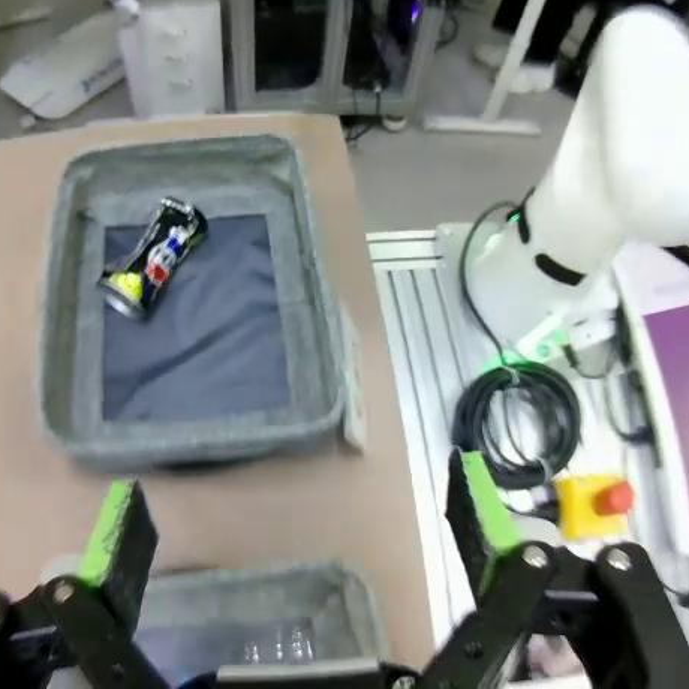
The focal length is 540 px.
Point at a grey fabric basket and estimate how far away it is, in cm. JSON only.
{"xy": [240, 178], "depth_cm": 52.6}
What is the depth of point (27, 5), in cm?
211.6
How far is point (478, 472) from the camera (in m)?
0.128
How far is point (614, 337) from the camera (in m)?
0.627
